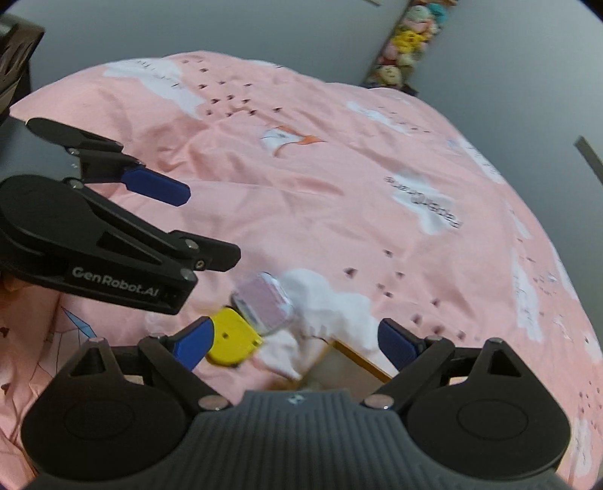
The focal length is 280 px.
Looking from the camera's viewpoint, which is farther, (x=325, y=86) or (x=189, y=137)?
(x=325, y=86)

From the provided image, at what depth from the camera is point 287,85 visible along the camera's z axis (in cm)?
58.3

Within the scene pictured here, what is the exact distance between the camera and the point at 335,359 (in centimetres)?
22.1

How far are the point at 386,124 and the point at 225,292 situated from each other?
0.529 m

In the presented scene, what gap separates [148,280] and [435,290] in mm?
409

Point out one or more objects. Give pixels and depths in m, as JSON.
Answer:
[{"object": "white crumpled cloth", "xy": [332, 305], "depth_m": 0.282}, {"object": "pink bedspread", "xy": [339, 196], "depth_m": 0.393}]

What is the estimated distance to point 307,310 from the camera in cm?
27.8

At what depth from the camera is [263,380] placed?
0.824 ft

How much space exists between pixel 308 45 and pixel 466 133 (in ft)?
3.899

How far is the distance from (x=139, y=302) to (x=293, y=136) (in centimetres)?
43.7

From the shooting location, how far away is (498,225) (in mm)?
468

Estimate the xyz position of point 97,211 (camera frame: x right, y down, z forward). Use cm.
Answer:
(-8.0, -1.7, 9.1)

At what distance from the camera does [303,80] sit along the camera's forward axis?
2.033 ft

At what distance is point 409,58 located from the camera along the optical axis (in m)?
1.497

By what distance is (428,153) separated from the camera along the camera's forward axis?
0.548 meters

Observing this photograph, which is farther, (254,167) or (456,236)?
(456,236)

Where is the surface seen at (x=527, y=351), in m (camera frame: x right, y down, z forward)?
(0.478, 0.203, 0.412)

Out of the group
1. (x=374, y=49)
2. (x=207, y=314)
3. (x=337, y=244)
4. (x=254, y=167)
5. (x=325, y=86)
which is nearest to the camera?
(x=207, y=314)
